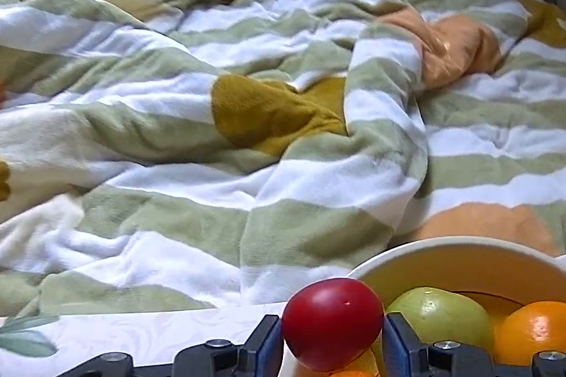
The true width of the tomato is 3.1 cm.
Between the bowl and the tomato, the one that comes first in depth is the tomato.
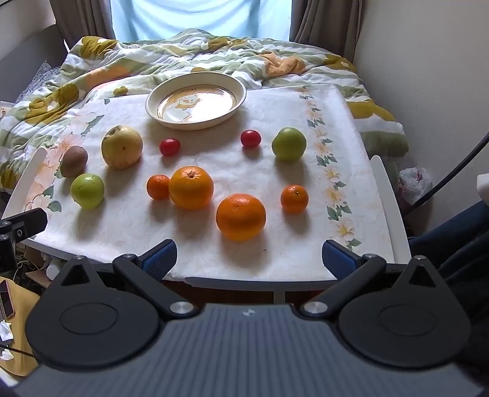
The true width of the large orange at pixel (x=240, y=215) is 5.6 cm.
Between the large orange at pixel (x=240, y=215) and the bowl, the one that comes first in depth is the large orange.
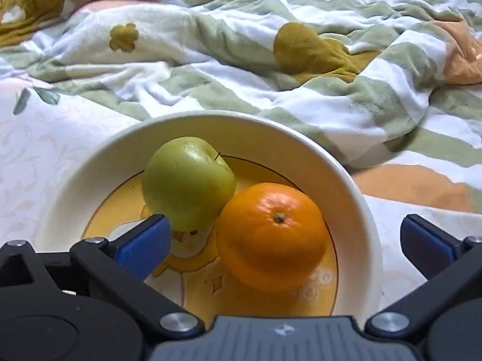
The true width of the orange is 5.5 cm.
